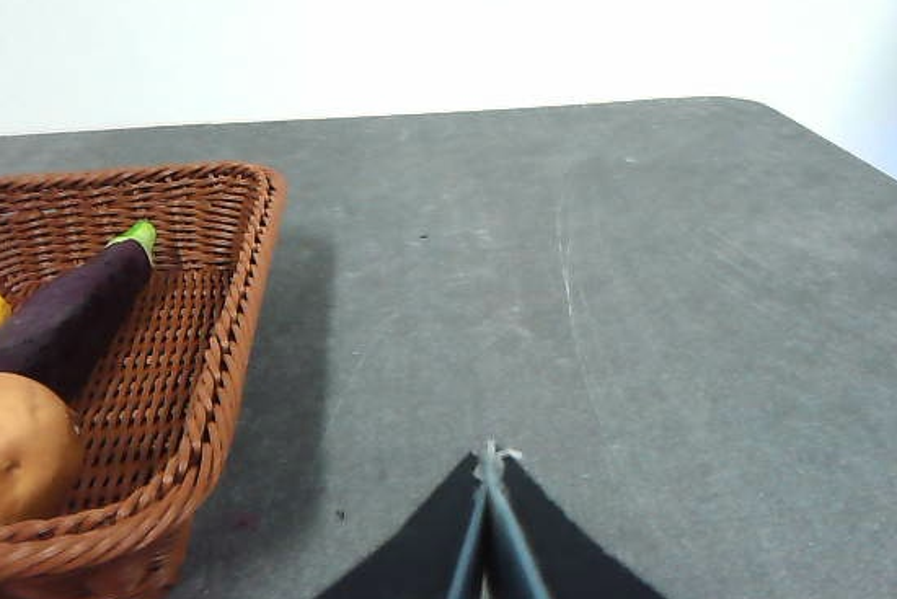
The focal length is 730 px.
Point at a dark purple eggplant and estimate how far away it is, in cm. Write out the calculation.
Location: (67, 317)
Opposite edges: (36, 290), (96, 366)
Span in the image = sqrt((96 - 36)**2 + (366 - 290)**2) = 97 px
Real span ~ 4.3 cm
Distance from the camera = focal length * real span / span in the image = 730 * 4.3 / 97 = 32.4 cm
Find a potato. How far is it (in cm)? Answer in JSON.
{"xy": [10, 448], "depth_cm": 23.3}
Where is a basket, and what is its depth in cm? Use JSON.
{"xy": [157, 363], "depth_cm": 36.1}
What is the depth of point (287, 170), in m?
0.61
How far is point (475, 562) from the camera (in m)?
0.10
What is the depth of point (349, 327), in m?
0.41
